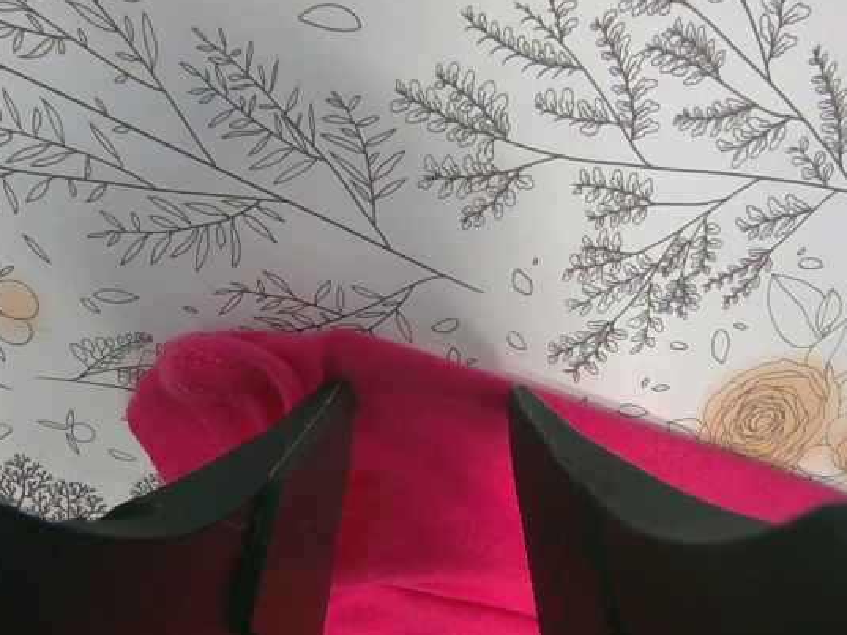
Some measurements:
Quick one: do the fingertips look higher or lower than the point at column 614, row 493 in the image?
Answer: higher
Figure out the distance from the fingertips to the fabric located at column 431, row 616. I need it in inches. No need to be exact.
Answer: 3
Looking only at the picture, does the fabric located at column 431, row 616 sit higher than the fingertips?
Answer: no
